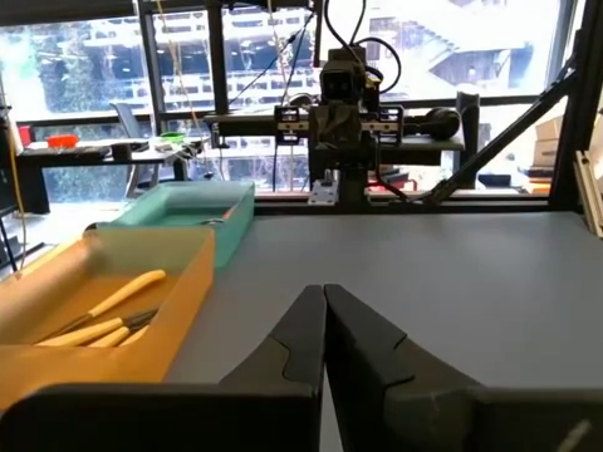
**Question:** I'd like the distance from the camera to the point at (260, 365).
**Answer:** 0.06 m

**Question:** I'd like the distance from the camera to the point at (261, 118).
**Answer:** 1.22 m

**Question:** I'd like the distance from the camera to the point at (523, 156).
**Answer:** 3.37 m

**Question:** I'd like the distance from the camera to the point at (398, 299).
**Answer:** 0.47 m

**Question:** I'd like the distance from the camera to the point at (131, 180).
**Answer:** 3.00 m

